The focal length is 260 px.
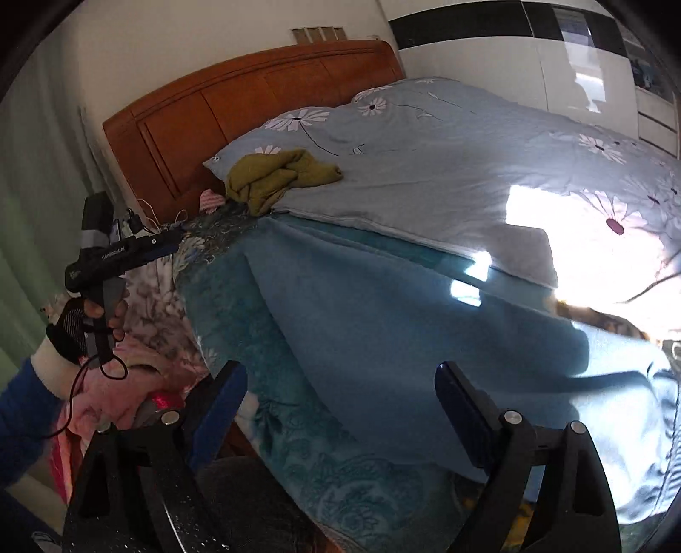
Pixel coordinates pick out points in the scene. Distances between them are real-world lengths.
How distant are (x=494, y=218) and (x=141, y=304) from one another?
80.4 cm

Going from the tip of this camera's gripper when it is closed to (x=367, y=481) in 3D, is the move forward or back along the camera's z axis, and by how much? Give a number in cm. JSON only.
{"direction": "forward", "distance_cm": 2.1}

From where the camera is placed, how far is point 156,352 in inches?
21.10

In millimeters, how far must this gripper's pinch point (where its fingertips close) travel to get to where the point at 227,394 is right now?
60

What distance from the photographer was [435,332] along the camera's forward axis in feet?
0.705

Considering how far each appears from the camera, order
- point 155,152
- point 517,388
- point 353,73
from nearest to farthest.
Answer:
point 517,388 < point 155,152 < point 353,73

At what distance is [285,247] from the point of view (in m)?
0.423

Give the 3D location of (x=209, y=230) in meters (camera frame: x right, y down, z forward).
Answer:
(-0.384, -0.183, 0.688)

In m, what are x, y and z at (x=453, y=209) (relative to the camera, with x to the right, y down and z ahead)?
(0.167, -0.123, 0.345)

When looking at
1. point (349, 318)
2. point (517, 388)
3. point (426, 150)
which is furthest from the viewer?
point (426, 150)

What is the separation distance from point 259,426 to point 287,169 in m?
0.672

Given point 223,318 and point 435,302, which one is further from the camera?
point 223,318

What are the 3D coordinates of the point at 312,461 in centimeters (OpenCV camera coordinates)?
(-2.1, 13.3, 17.4)

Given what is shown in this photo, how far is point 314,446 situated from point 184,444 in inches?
5.88

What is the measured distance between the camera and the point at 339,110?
893mm

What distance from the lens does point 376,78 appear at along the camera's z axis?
3.729ft

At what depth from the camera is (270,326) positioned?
306 mm

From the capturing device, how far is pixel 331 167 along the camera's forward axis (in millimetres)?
599

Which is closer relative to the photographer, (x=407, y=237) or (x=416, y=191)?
(x=407, y=237)

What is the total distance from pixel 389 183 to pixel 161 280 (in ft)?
1.978

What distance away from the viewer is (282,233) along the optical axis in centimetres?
47.1

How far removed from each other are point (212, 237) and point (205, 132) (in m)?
0.520

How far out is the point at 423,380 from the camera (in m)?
0.182

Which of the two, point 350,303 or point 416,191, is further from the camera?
point 416,191

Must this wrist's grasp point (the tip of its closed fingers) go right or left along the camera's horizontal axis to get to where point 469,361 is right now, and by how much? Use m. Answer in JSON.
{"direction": "right", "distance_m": 0.102}

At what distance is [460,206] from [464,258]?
0.113 m

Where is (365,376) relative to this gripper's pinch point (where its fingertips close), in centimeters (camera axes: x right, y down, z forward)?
(2.0, 3.0, 7.3)
